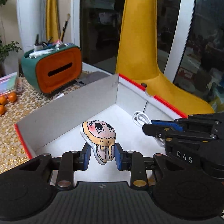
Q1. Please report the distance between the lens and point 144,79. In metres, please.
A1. 0.508 m

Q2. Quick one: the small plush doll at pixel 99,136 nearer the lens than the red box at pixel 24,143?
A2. yes

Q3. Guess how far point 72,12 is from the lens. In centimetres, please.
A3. 107.2 cm

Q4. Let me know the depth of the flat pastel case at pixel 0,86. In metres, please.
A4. 0.357 m

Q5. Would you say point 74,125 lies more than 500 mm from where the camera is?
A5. no

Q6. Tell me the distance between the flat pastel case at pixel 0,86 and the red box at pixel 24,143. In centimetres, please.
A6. 38.0 cm

